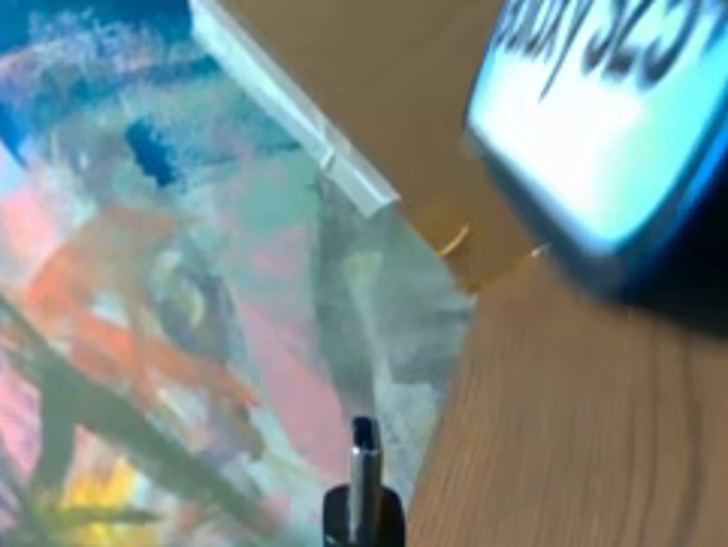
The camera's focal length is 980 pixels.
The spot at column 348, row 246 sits 88.4 cm from the camera.
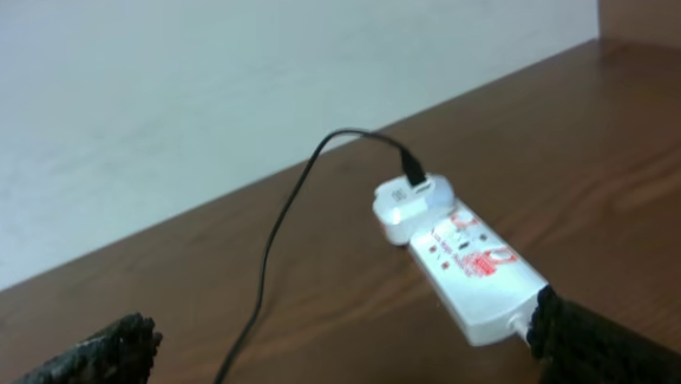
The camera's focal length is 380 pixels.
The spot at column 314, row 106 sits 58.7 cm from the camera.
